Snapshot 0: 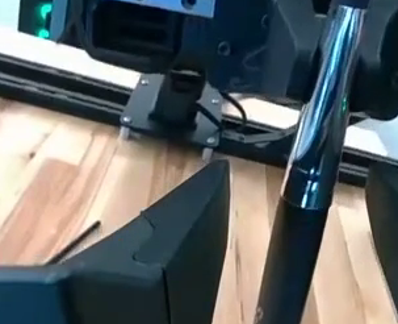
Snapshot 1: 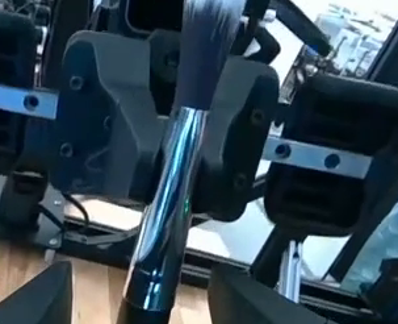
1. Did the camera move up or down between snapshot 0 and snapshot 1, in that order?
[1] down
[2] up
2
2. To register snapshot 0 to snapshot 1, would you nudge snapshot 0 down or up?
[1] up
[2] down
2
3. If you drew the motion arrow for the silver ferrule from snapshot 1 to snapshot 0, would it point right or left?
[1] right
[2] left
1
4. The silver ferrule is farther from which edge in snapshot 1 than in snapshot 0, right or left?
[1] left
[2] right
2
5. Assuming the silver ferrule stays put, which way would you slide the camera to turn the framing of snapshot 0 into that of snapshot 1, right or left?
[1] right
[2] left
1
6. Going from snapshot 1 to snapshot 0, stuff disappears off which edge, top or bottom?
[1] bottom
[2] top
2
